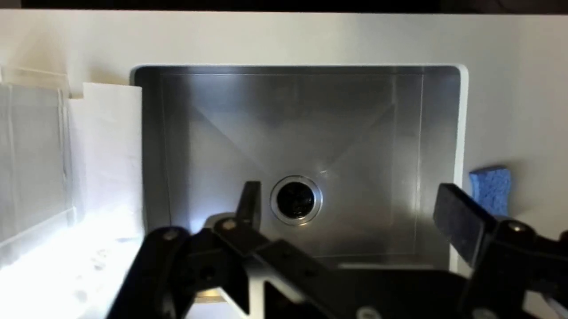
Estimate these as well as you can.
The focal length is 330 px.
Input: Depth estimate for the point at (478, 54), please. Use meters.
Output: 0.551 m
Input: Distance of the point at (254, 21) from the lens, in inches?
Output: 20.2 in
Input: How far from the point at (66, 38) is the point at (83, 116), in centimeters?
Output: 12.1 cm
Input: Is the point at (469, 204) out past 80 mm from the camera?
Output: Yep
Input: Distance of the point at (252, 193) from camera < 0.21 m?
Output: Yep
